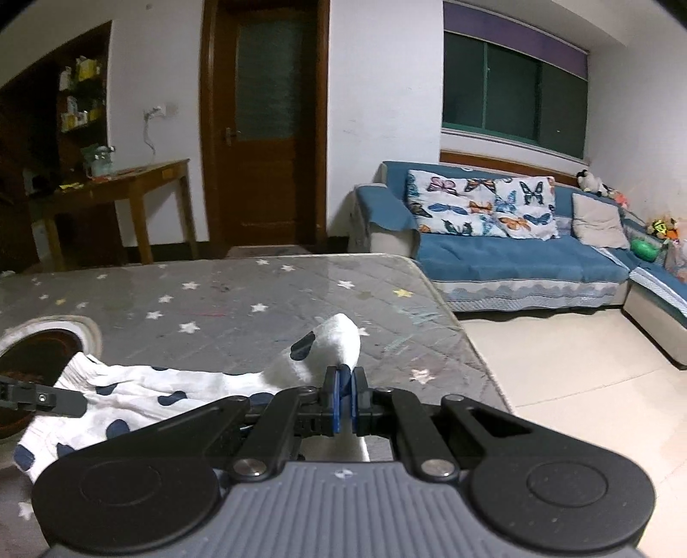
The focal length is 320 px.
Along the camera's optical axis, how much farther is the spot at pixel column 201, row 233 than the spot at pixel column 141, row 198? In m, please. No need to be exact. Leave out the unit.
0.8
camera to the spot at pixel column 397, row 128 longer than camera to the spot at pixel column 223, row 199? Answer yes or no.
no
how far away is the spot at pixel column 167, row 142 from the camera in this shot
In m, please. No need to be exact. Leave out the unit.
1.8
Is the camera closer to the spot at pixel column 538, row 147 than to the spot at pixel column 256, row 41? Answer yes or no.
no
